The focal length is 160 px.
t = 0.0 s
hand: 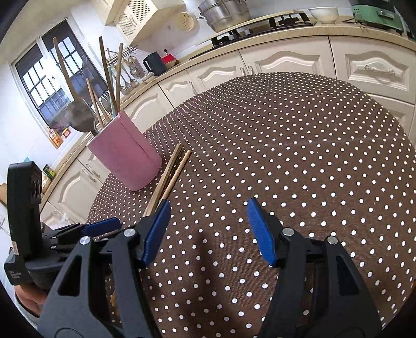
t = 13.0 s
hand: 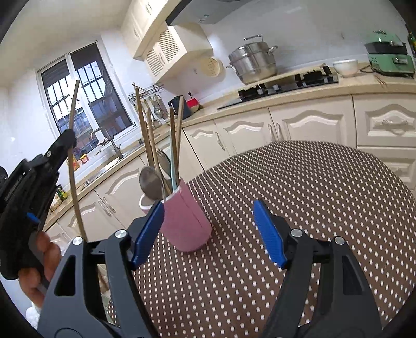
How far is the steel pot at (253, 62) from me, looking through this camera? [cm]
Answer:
Maybe 78.4 centimetres.
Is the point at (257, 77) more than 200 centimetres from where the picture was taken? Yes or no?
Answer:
No.
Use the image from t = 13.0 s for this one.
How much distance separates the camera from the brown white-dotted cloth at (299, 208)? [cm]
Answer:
It's 21.2 centimetres away.
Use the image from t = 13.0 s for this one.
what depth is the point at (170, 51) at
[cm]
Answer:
The point at (170, 51) sits about 120.1 centimetres away.
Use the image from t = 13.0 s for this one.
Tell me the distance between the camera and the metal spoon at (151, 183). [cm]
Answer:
Maybe 17.2 centimetres.
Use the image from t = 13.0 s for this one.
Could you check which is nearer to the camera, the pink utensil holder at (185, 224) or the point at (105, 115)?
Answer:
The nearer one is the pink utensil holder at (185, 224).
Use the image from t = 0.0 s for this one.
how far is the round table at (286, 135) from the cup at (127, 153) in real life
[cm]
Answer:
It's about 20.5 centimetres.
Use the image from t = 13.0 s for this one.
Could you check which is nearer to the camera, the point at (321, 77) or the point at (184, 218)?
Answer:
It looks like the point at (184, 218) is nearer.
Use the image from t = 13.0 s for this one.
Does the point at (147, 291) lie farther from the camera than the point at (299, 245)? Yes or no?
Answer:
Yes.
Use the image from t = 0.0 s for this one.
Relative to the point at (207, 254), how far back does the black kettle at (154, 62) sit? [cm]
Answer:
Estimated 107.8 centimetres.
